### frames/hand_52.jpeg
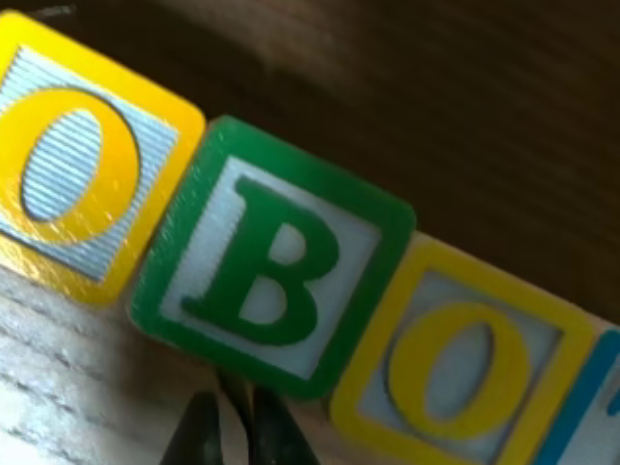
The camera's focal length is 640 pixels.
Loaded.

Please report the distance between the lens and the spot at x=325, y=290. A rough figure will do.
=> about 9 cm
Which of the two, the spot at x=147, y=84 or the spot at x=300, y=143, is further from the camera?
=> the spot at x=300, y=143
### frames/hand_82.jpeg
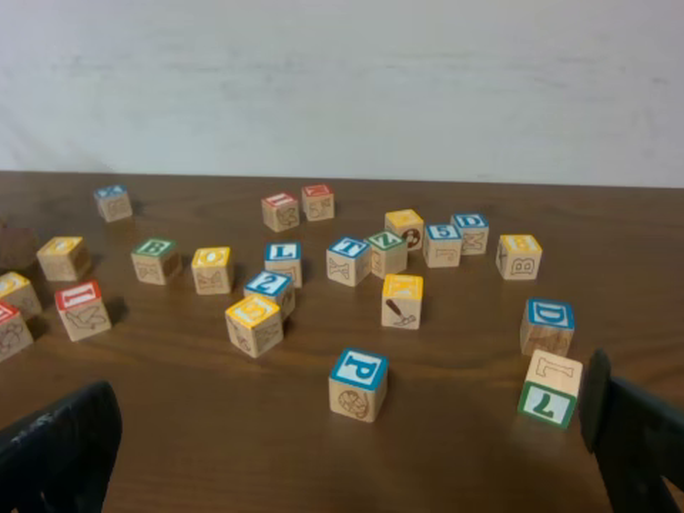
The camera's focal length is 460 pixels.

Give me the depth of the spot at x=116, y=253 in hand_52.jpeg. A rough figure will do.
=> about 8 cm
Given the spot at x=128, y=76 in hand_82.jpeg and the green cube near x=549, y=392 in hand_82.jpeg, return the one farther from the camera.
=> the spot at x=128, y=76 in hand_82.jpeg
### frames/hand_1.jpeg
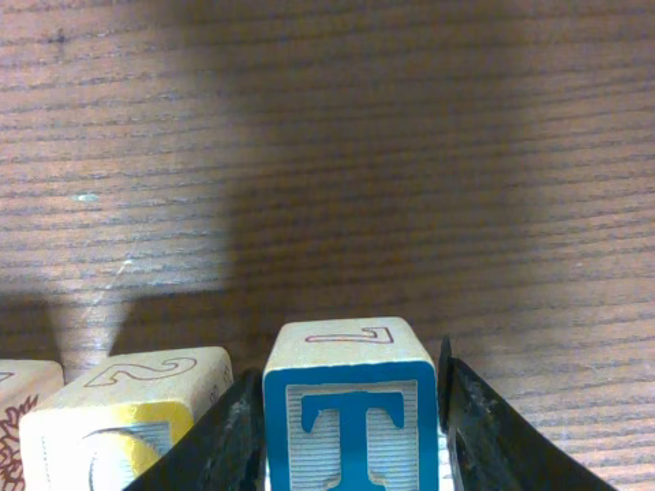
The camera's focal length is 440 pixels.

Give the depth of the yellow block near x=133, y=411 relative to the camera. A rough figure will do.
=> about 8 cm
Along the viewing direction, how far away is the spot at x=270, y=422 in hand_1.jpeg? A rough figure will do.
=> about 8 cm
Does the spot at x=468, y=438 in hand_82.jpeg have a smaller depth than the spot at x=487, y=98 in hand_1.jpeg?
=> no
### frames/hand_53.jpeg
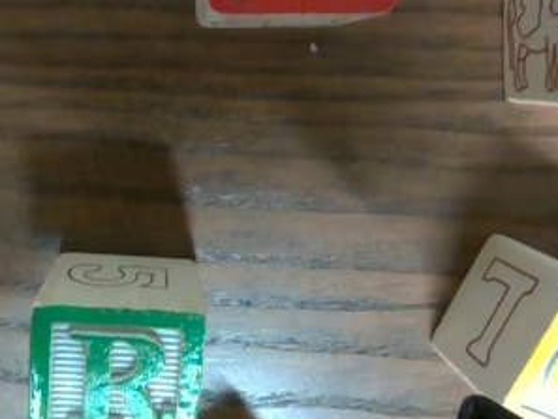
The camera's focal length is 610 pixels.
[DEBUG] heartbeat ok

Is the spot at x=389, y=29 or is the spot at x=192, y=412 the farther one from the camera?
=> the spot at x=389, y=29
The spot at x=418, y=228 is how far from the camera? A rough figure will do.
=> about 14 cm
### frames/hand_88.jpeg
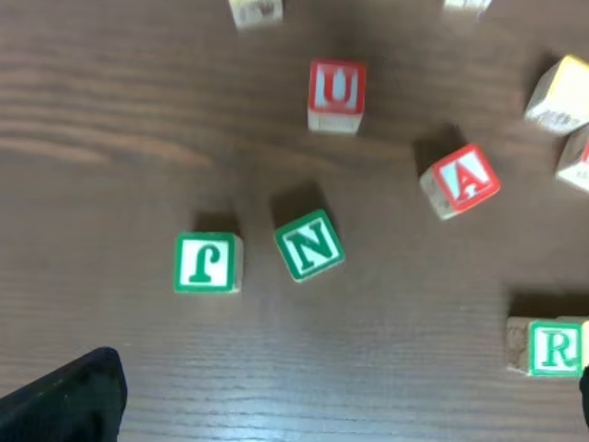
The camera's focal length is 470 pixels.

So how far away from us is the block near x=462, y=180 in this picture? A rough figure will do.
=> about 24 cm
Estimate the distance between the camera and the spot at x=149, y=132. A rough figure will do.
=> about 28 cm
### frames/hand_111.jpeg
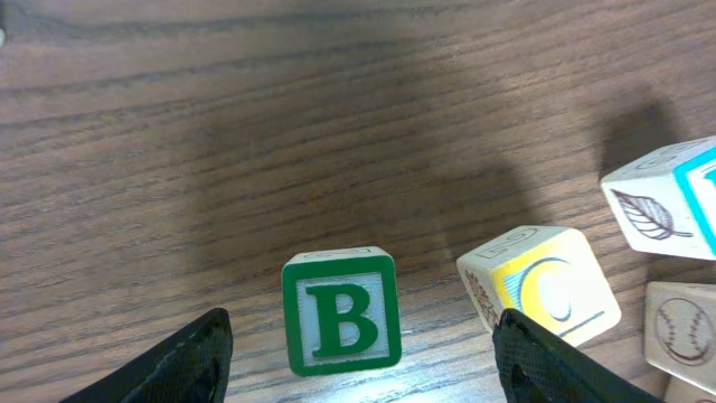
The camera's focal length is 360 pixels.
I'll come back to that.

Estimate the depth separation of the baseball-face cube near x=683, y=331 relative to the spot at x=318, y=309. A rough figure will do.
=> about 2 cm
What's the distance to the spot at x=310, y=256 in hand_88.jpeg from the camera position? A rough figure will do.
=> about 24 cm
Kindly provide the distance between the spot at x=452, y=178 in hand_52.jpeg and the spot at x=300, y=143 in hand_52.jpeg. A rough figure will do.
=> about 3 cm
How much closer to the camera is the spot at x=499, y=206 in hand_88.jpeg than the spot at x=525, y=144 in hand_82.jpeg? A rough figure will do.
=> 31 cm
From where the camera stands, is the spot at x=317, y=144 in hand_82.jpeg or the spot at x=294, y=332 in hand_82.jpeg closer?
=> the spot at x=294, y=332 in hand_82.jpeg
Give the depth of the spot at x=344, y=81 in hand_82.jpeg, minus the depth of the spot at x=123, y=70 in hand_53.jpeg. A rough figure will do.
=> 44 cm
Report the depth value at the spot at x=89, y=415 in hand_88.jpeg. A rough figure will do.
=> about 9 cm
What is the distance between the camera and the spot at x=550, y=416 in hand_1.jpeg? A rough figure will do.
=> about 11 cm
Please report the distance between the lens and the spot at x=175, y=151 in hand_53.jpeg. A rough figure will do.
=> about 13 cm
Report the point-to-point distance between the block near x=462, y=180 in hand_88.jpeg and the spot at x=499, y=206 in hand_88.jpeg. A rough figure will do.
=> about 5 cm
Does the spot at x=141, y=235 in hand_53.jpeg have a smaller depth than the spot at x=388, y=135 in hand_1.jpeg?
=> no
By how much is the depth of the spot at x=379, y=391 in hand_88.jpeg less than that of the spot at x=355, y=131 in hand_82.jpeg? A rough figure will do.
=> 33 cm
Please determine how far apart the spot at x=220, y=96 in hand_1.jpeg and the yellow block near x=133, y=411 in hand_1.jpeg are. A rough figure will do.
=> about 7 cm
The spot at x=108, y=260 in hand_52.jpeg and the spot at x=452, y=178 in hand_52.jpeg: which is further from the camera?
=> the spot at x=452, y=178 in hand_52.jpeg
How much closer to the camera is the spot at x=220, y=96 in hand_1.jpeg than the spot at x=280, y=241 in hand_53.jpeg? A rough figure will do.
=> 3 cm
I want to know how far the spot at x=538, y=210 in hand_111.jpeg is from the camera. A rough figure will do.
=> about 13 cm
